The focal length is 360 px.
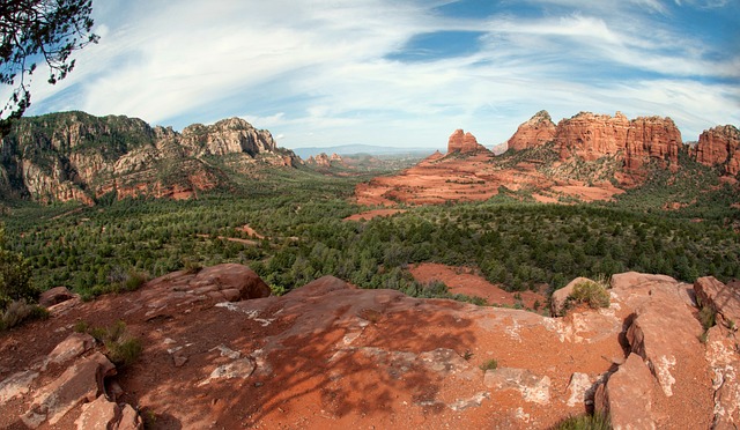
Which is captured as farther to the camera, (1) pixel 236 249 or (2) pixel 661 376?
(1) pixel 236 249

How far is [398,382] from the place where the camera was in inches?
252

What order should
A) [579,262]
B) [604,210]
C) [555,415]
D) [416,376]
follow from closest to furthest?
[555,415]
[416,376]
[579,262]
[604,210]

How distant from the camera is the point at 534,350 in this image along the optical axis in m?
7.05

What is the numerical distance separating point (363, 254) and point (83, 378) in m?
30.0

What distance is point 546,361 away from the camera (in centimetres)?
671

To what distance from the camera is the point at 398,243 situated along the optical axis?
40094 mm

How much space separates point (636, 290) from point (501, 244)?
28804 mm

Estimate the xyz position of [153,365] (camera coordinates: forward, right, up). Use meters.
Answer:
(7.03, -4.24, -2.95)

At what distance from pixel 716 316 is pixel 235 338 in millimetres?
9634

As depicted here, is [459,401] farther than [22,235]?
No

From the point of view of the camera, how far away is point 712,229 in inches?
1818

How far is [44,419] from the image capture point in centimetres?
520

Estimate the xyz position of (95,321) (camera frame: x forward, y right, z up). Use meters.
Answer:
(9.34, -7.13, -2.78)

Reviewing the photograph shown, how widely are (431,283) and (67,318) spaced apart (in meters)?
22.0

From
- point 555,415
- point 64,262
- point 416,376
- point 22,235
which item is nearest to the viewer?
point 555,415

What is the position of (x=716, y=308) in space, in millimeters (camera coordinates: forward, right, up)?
(6480, 6237, -1676)

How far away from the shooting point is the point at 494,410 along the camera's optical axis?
559 centimetres

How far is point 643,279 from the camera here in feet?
28.9

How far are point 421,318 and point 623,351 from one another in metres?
4.04

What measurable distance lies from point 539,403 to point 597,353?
6.53 ft

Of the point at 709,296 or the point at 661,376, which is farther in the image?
the point at 709,296

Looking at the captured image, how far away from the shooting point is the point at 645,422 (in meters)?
4.77
